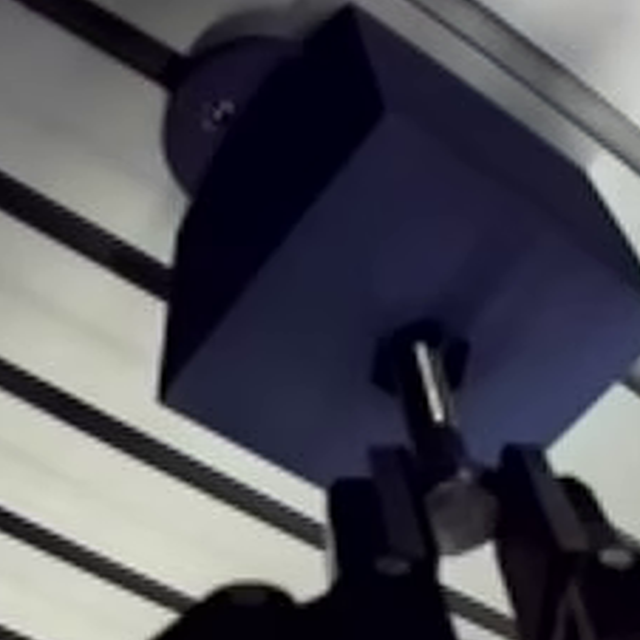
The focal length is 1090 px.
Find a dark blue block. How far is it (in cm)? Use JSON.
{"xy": [392, 213], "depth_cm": 19.0}
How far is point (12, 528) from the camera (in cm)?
33.3
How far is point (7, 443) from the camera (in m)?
0.310
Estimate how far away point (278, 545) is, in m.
0.334
